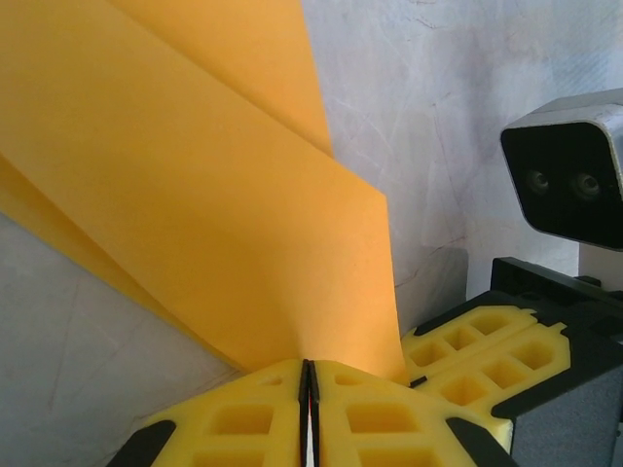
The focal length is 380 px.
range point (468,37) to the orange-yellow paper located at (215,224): 4.7 inches.
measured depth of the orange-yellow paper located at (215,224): 3.0 inches.
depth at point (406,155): 4.8 inches.
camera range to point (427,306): 5.8 inches.
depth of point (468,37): 5.4 inches.
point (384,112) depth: 4.4 inches.
